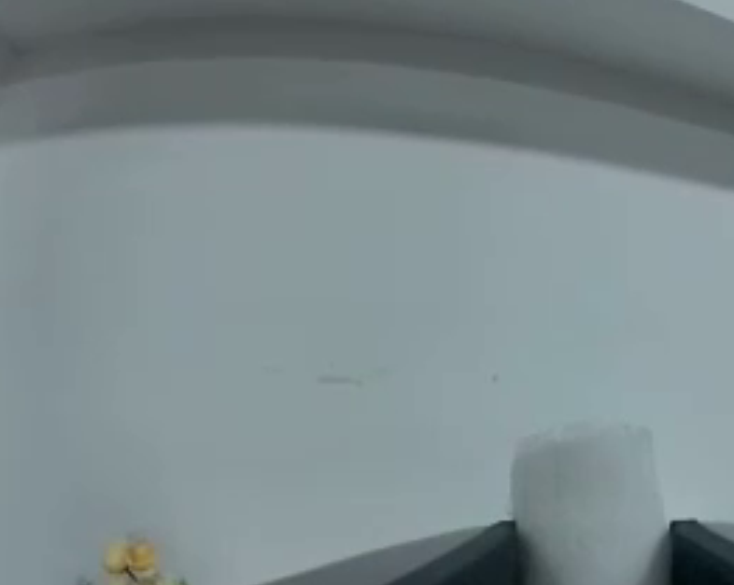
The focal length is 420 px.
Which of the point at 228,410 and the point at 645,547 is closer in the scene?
the point at 645,547

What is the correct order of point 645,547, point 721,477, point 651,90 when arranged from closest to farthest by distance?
point 645,547 < point 721,477 < point 651,90

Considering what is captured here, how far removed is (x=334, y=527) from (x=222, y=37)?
60.5 cm

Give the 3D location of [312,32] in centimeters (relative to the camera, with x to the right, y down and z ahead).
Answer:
(-9.1, -32.2, 53.3)

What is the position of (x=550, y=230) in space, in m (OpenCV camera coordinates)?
(0.212, -0.078, 0.475)

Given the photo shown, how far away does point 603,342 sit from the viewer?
0.453 metres

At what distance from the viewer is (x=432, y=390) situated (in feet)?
1.563

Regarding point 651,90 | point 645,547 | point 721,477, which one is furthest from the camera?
point 651,90

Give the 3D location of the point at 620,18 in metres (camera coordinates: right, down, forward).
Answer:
(0.257, -0.336, 0.389)

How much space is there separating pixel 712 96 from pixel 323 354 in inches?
25.81

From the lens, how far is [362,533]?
0.471m

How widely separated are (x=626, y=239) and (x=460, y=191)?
21.9 centimetres

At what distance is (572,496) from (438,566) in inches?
1.47

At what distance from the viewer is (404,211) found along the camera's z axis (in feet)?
1.636

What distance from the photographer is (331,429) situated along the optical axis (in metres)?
0.487

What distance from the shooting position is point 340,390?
0.489 metres

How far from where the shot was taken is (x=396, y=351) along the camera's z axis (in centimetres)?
48.5

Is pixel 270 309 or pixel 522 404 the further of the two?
pixel 270 309

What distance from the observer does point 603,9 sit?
386mm

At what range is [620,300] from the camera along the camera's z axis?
0.455m

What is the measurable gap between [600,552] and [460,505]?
419 millimetres

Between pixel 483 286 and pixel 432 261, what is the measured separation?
6.4 cm
